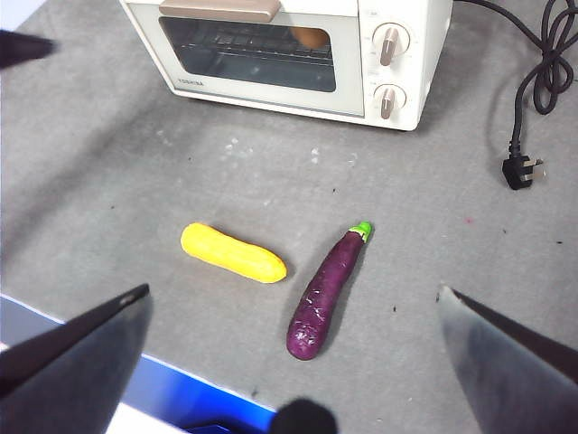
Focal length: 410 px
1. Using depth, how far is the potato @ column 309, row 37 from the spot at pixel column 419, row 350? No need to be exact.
about 13 inches
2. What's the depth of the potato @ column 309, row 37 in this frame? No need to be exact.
about 17 inches
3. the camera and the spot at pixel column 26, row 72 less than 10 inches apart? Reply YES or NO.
NO
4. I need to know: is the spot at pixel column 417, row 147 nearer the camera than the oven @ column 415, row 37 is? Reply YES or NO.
NO
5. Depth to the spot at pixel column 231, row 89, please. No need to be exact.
about 22 inches
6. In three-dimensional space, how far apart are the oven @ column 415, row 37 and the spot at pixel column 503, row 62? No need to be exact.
about 10 inches
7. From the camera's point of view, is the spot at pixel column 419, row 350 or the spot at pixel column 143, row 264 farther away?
the spot at pixel column 143, row 264
